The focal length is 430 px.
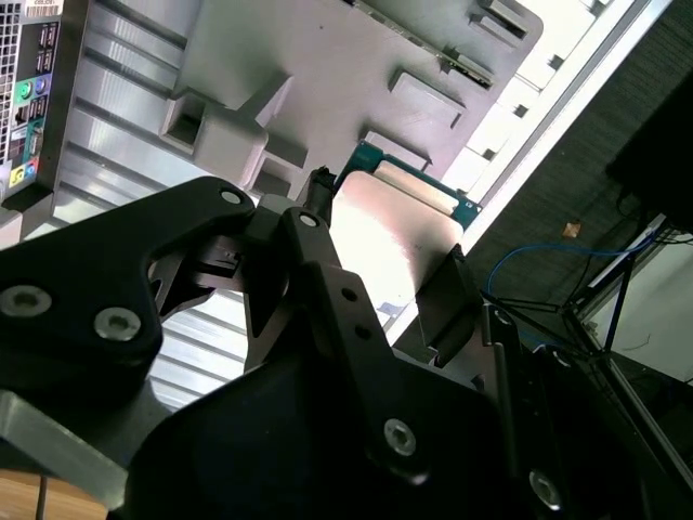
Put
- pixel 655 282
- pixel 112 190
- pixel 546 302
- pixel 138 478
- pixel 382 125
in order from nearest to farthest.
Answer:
pixel 138 478, pixel 382 125, pixel 112 190, pixel 655 282, pixel 546 302

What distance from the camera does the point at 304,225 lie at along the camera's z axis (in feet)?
0.363

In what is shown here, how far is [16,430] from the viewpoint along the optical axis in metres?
0.061

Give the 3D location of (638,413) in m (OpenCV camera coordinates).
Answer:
(0.703, 0.373, 1.016)

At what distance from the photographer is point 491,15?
0.272 m

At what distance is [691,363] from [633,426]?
64.5 cm

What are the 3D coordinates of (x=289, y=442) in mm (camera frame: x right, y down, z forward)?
(-8, 28, 65)

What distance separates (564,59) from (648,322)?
1345 millimetres

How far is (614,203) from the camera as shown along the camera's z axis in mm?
1271

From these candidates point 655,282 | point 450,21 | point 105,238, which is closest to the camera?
point 105,238

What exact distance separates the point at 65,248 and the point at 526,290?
153.0 centimetres

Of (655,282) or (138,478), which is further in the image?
(655,282)

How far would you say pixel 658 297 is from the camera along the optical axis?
1.284 m

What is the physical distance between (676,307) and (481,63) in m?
1.392

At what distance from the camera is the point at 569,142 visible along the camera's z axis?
117.9cm

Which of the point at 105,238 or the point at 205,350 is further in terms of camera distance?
the point at 205,350

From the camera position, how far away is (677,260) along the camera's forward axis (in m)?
1.218

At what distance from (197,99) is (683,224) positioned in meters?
1.104

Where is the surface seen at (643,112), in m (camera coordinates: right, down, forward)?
(0.794, -0.388, 1.128)

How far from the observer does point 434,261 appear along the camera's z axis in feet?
0.508

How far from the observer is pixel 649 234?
1050 millimetres

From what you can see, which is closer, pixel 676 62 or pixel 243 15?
pixel 243 15
